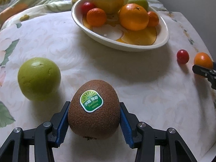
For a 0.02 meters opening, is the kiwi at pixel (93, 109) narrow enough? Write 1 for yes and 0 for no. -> 0
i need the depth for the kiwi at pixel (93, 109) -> approximately 0.084 meters
